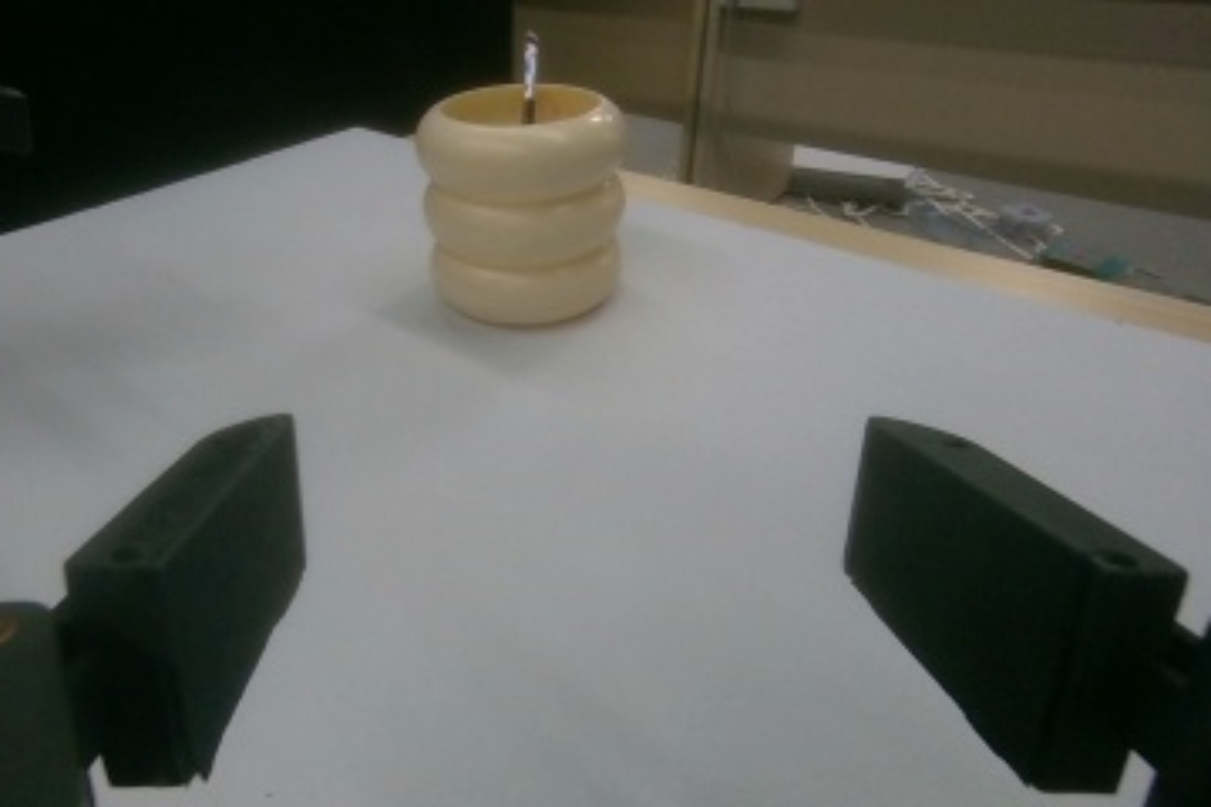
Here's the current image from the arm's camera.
What's the actual width across the cup?
a: 10 centimeters b: 4 centimeters c: 6 centimeters

a

